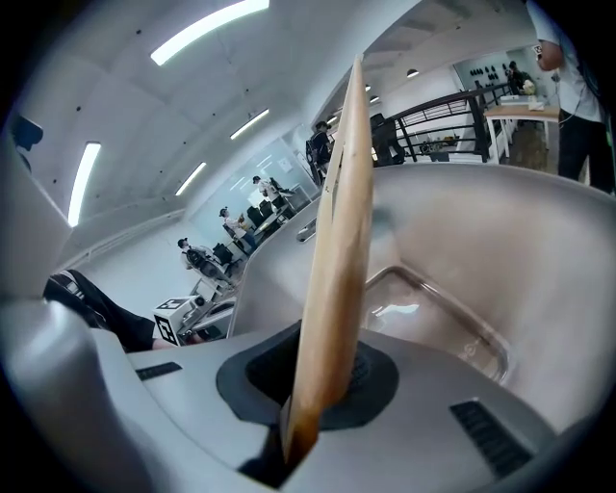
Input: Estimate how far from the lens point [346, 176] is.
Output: 0.08 metres
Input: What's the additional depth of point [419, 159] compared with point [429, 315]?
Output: 2.04 metres
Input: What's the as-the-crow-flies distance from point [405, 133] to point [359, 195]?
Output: 3.33 metres
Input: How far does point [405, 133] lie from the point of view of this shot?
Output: 1.96 metres
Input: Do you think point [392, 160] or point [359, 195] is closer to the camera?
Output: point [359, 195]
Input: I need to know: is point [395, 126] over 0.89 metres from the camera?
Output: yes
